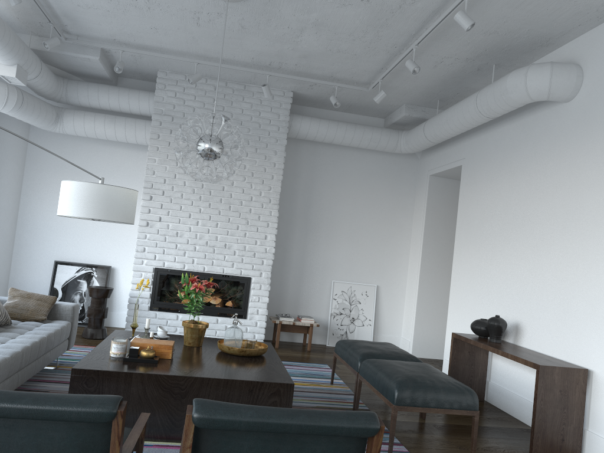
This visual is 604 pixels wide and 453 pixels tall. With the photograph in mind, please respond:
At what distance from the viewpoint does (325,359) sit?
6.13m

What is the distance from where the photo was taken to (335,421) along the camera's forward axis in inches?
67.1

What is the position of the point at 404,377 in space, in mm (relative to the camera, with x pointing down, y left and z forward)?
(1000, -681, 3458)

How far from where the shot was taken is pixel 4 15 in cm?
520

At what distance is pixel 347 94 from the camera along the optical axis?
6.48 metres

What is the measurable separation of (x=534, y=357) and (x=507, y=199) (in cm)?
168

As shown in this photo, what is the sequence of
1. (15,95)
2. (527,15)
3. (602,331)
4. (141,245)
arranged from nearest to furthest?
1. (602,331)
2. (527,15)
3. (15,95)
4. (141,245)

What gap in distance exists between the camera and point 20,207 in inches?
258

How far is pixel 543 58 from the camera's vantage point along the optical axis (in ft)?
15.6

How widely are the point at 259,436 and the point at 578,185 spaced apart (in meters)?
3.44

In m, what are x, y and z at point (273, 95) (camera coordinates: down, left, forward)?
(-1.65, 0.35, 6.56)

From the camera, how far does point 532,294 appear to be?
450cm

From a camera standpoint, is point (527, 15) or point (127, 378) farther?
point (527, 15)

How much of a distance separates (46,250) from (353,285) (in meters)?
4.00

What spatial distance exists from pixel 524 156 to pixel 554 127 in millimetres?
450

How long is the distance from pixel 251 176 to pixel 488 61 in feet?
9.77

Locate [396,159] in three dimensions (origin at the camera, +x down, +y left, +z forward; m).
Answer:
(-0.95, -1.34, 7.41)

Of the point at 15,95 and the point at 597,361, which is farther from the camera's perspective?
the point at 15,95

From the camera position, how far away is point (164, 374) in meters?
3.09

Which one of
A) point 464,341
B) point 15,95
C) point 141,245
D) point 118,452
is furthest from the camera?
point 141,245

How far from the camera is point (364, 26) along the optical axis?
179 inches

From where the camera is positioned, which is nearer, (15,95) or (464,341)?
(464,341)

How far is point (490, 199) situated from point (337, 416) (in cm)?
419
